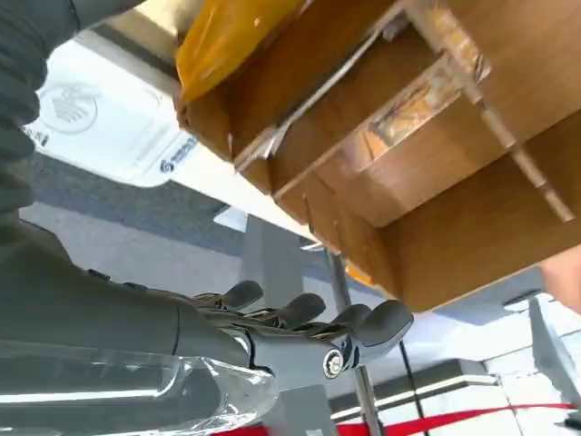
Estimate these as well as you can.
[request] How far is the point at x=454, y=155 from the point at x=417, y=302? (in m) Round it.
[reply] 0.09
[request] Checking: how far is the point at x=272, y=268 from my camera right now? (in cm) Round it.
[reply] 135
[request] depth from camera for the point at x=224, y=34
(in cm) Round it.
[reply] 17
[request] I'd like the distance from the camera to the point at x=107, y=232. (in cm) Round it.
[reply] 162
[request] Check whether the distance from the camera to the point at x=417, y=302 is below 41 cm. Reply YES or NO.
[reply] YES.
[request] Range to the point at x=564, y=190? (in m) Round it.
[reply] 0.19
